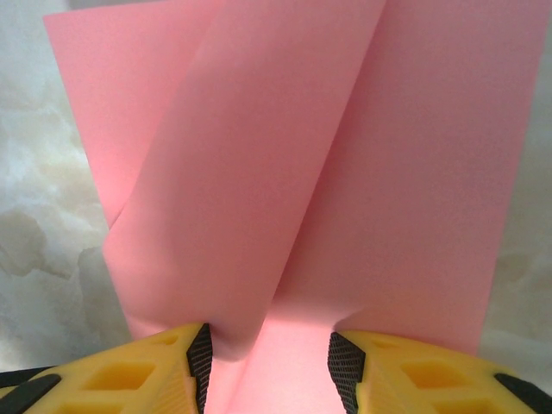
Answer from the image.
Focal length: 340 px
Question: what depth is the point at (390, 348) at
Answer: 7.3 cm.

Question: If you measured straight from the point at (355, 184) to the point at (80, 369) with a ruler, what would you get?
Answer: 6.7 cm.

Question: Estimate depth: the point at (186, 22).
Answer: 7.0 cm.

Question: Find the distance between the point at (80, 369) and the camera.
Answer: 6.7 cm.

